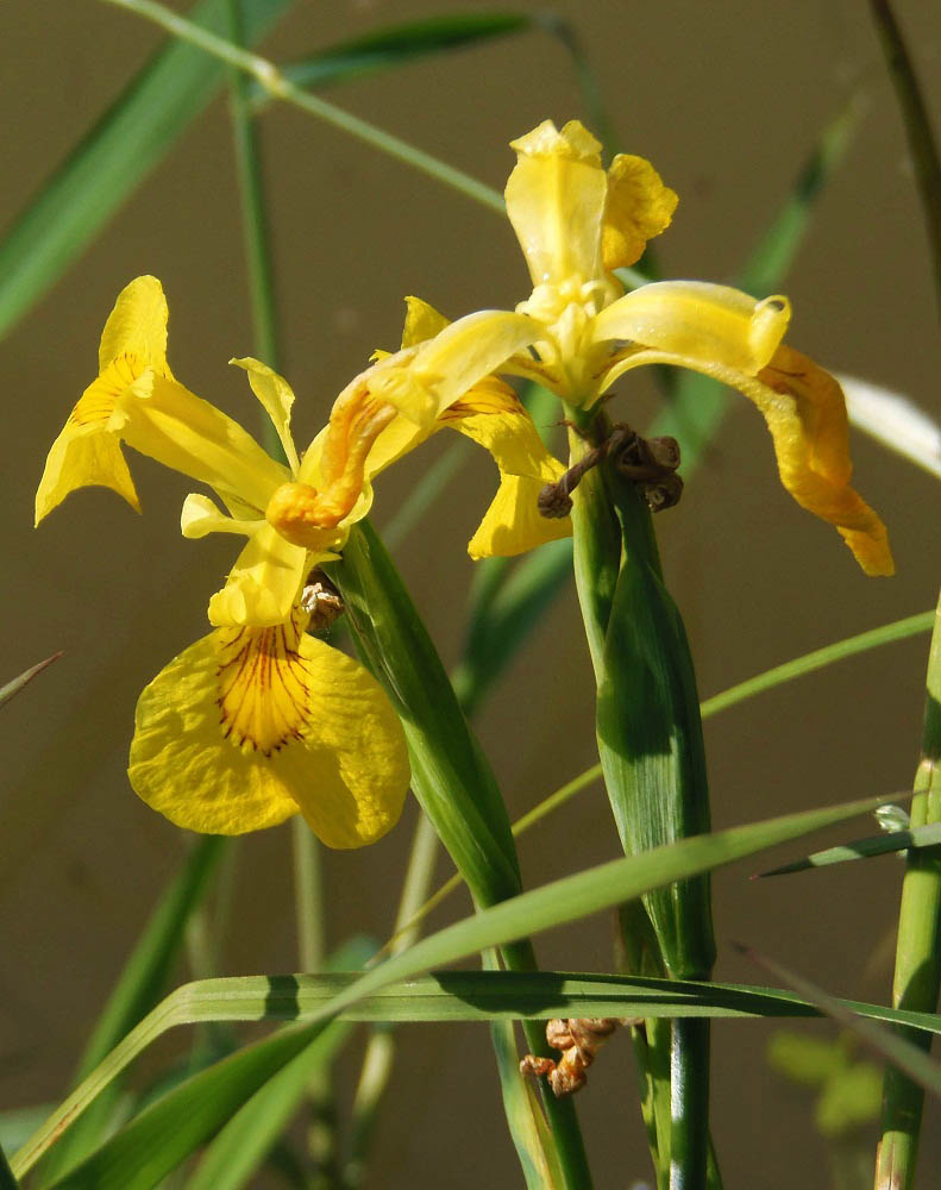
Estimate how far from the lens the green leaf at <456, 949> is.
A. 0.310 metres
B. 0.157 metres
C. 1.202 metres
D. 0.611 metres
A. 0.310 metres

